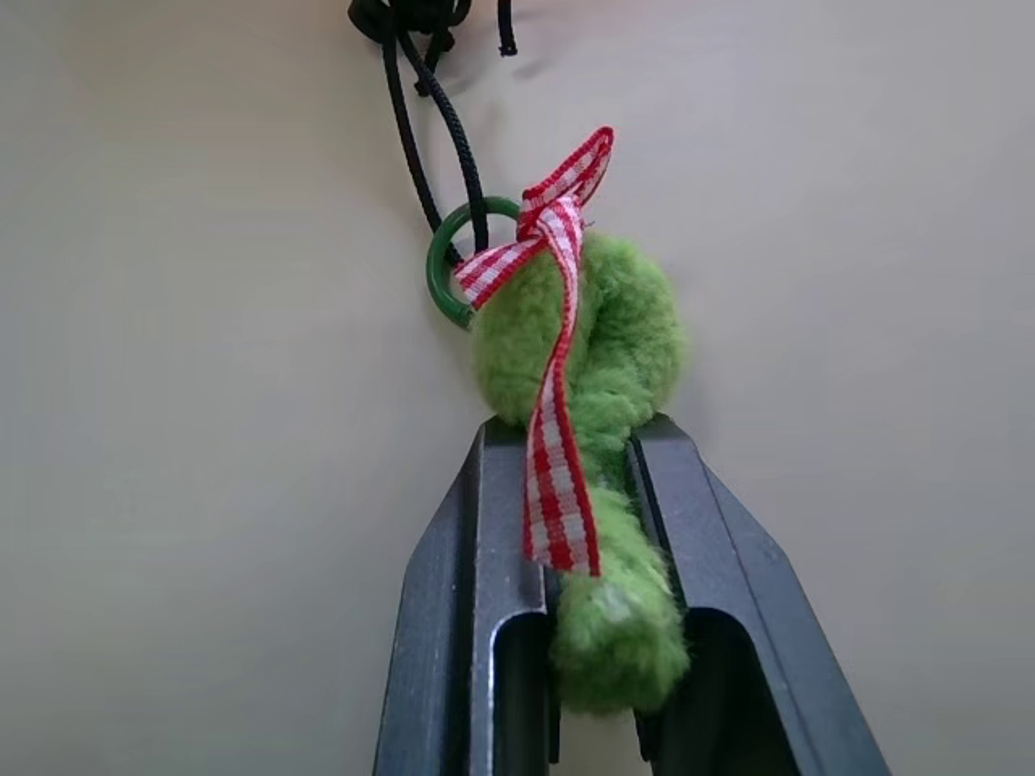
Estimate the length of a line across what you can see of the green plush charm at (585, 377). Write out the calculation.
Real size ≈ 6.3 cm
Edges: (535, 188), (668, 692)
Size in pixels = sqrt((668 - 535)^2 + (692 - 188)^2) = 521 px
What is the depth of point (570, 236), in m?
0.08
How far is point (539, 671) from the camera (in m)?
0.06
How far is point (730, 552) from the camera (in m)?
0.07
